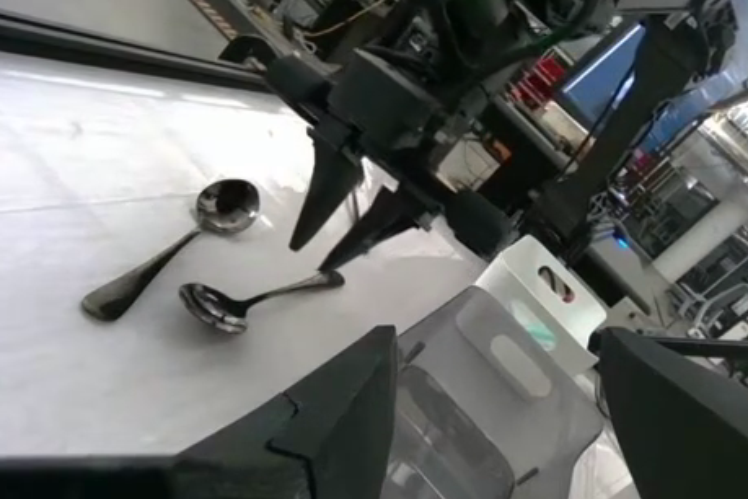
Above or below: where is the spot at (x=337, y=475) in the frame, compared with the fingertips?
below
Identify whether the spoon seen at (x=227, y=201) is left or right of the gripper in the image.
left
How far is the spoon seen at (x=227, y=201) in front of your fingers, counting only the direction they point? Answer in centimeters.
26.5 centimeters
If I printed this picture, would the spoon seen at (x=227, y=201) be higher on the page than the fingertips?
yes
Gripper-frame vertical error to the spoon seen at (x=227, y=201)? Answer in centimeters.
down: 3.5 centimeters
